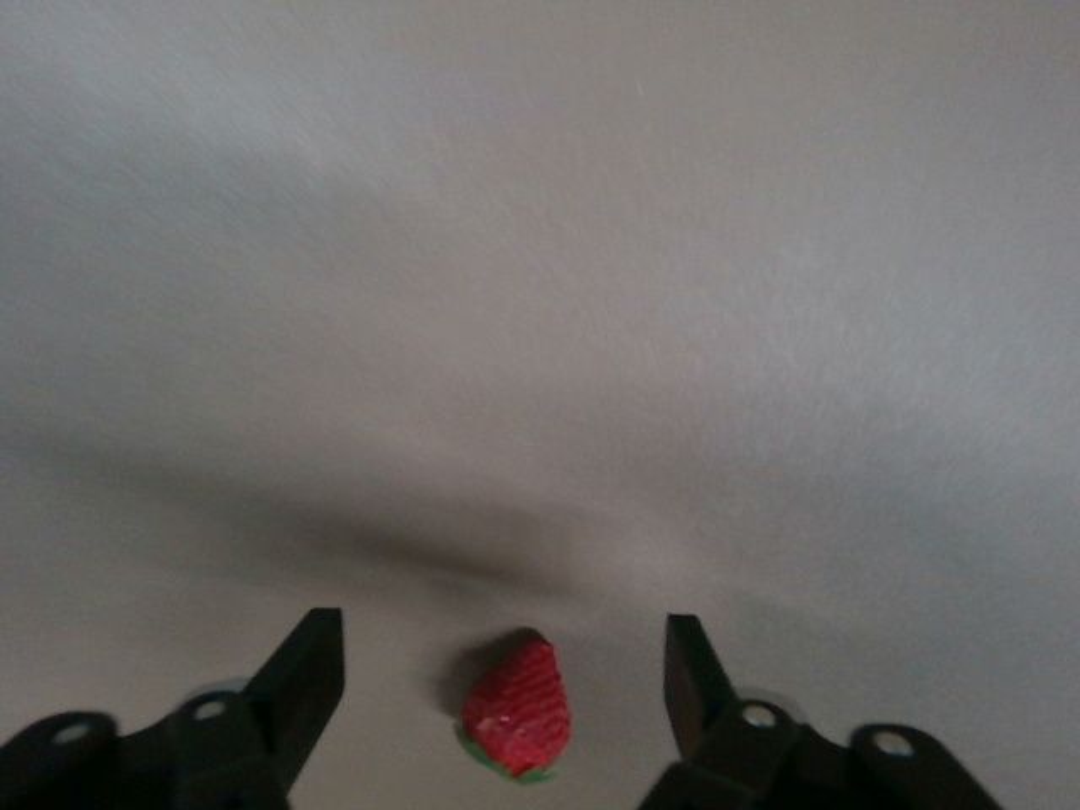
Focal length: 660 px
The physical width of the strawberry comes out to 30 mm.
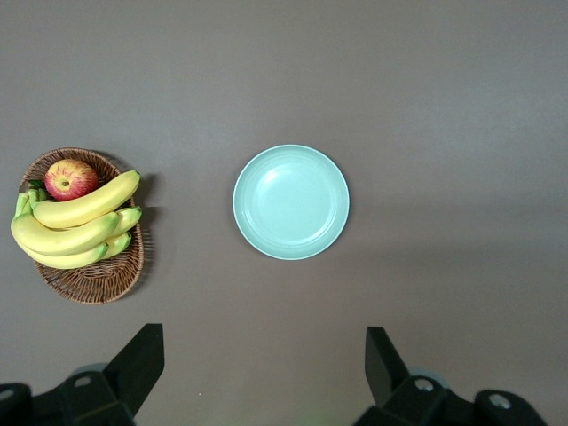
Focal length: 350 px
The physical width of the mint-green plate comes out to 198 mm.
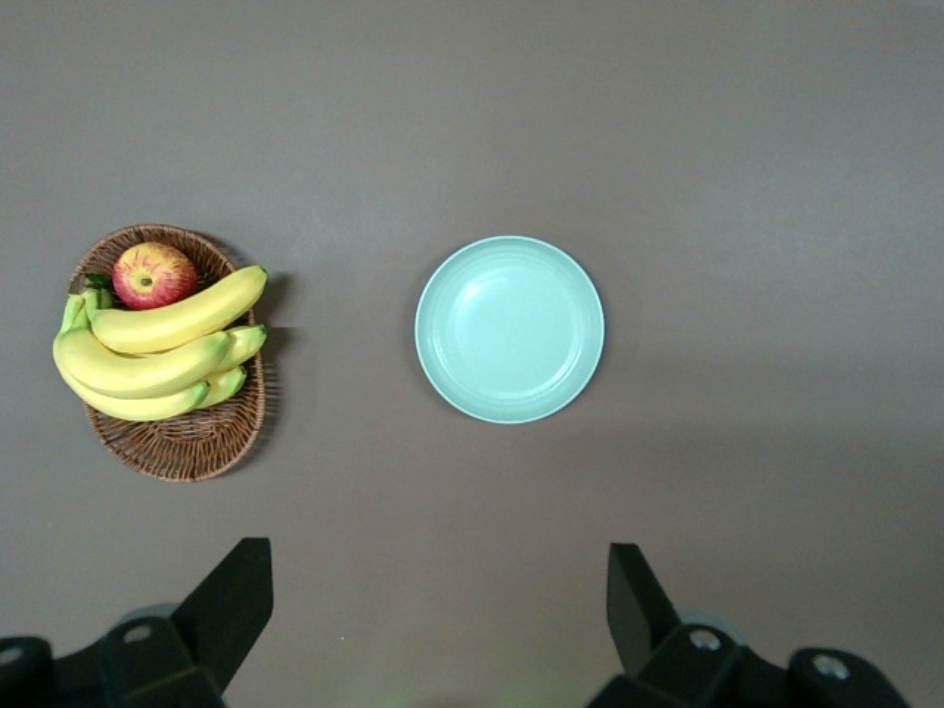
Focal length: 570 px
The physical width of the pale mint-green plate comes out to 199 mm.
